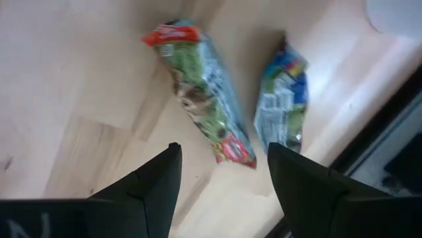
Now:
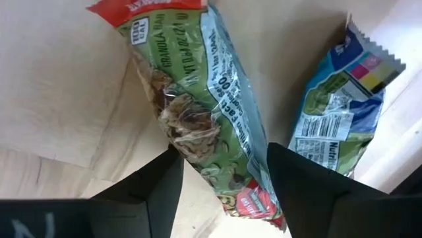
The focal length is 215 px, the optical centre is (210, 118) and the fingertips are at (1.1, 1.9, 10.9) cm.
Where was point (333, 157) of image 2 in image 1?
[285, 121]
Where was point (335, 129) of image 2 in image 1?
[284, 102]
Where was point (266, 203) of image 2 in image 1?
[242, 150]
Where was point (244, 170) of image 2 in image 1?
[227, 126]
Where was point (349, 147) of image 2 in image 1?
[295, 114]
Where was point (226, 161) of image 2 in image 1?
[215, 121]
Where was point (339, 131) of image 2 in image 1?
[287, 104]
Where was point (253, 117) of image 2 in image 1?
[230, 95]
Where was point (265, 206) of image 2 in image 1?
[242, 152]
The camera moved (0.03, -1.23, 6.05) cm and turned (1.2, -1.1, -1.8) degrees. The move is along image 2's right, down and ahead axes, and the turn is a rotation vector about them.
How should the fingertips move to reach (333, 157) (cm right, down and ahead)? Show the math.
In image 1: (285, 121)
Lens distortion: small
With the camera's turn undone = (285, 121) rotated by (-1.2, 1.1, 1.8) degrees = (290, 128)
Shift in x = 290 − 333 = -43 px
Pixels from centre = 290 − 210 = 80 px
Depth = (focal length × move right − pixels from centre × move ahead) ÷ shift = (215 × 0.03 − 80 × 6.05) ÷ (-43) = (6.45 − 484) ÷ (-43) = -477.55 ÷ (-43) = 11.1 cm
Right of the camera ≈ 6.5 cm
Down from the camera ≈ 2.0 cm
From the fingertips = (right, down, depth) − fingertips = (6.5, 2.0, 11.1) − (1.1, 1.9, 10.9) = (5.4, 0.1, 0.2) cm
Between the fingers? no
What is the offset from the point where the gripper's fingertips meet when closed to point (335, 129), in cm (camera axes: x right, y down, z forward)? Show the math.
In image 1: (284, 102)
Lens distortion: small
With the camera's turn undone = (284, 102) rotated by (-1.2, 1.1, 1.8) degrees = (289, 109)
Shift in x = 289 − 335 = -46 px
Pixels from centre = 289 − 210 = 79 px
Depth = (focal length × move right − pixels from centre × move ahead) ÷ shift = (215 × 0.03 − 79 × 6.05) ÷ (-46) = (6.45 − 477.95) ÷ (-46) = -471.5 ÷ (-46) = 10.2 cm
Right of the camera = (x − centre x) × depth ÷ focal length = (335 − 210) × 10.2 ÷ 215 = 5.9 cm
Down from the camera = (y − centre y) × depth ÷ focal length = (129 − 118) × 10.2 ÷ 215 = 0.5 cm
From the fingertips = (right, down, depth) − fingertips = (5.9, 0.5, 10.2) − (1.1, 1.9, 10.9) = (4.8, -1.4, -0.7) cm
Between the fingers? no
